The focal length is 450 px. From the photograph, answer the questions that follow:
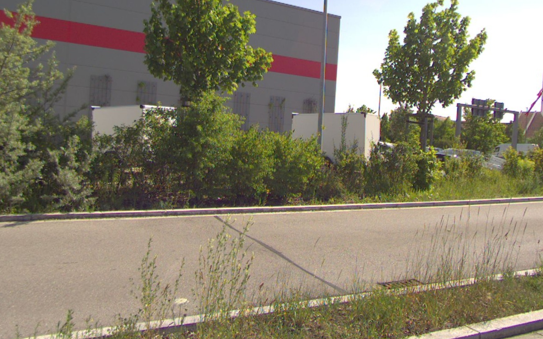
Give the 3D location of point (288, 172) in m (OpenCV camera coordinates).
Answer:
(0.34, 0.06, 9.52)

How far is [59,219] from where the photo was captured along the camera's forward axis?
6526mm

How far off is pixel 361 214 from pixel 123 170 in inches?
234

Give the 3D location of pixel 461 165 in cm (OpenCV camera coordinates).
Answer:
(574, -13, 1420)

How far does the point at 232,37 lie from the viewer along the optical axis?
893 centimetres

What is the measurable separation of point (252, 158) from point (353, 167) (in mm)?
4261

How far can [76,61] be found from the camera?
21.5m

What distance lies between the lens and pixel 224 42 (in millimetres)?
9365

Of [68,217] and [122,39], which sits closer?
[68,217]

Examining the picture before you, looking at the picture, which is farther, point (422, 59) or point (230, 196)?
point (422, 59)

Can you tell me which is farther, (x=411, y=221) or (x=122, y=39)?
(x=122, y=39)

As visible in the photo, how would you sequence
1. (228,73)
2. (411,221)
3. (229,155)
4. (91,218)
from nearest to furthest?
(91,218) → (411,221) → (229,155) → (228,73)

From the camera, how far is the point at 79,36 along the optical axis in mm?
21482

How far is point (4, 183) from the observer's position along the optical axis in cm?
637

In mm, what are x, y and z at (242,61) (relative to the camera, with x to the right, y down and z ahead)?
(-588, -2108, 9060)

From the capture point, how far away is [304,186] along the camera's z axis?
35.2 feet

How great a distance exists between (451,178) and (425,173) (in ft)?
5.49

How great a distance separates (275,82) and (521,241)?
21755 millimetres

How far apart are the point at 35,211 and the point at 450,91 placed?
10951mm

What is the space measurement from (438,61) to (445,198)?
14.0 ft

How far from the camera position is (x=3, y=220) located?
6.39 m

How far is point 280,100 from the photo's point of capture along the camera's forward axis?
27.8 meters

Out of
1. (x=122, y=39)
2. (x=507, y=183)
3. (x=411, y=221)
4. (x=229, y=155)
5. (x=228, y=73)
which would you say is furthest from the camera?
(x=122, y=39)
